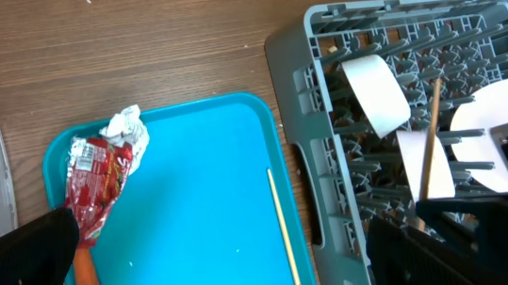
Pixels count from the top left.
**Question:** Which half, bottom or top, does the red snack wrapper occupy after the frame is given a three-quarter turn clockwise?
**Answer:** bottom

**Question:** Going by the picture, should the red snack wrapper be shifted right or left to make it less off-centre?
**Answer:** right

